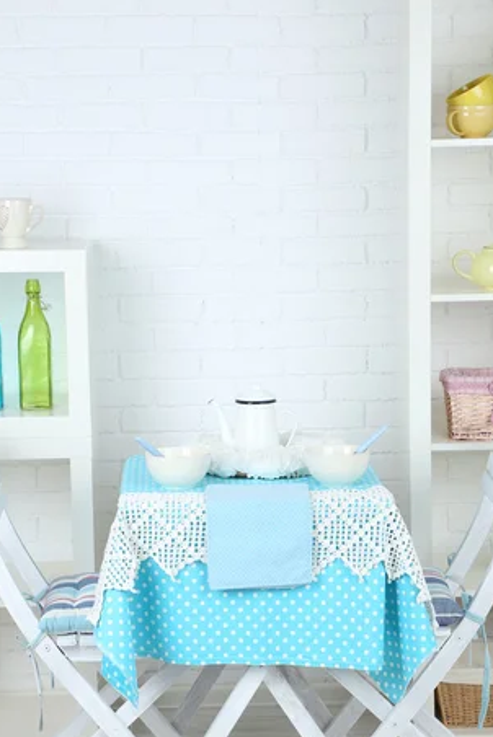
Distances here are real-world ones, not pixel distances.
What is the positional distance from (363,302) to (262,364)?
34cm

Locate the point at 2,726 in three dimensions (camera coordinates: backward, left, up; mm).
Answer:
(-4031, 681, -1000)

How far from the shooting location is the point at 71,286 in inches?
147

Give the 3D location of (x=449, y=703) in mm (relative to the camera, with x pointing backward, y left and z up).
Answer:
(-3952, -556, -917)

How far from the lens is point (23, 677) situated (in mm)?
4299

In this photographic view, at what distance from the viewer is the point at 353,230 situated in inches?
162

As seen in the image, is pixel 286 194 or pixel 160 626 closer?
pixel 160 626

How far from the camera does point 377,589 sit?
327cm

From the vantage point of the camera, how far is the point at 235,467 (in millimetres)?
3473

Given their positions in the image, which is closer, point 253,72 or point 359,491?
point 359,491

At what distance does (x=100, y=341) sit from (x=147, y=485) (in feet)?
2.69

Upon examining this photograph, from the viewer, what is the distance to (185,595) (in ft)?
10.8

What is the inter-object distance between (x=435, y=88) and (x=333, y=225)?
47 cm

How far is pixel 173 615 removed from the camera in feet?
10.8

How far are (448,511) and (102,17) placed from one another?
1.72 metres

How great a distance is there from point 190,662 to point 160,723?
0.43m

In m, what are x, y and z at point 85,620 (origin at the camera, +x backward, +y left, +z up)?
(-3.39, 0.38, -0.59)

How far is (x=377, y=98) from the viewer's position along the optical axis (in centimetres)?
406

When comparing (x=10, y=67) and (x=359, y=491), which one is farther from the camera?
(x=10, y=67)

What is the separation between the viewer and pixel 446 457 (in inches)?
167

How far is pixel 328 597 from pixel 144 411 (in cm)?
110
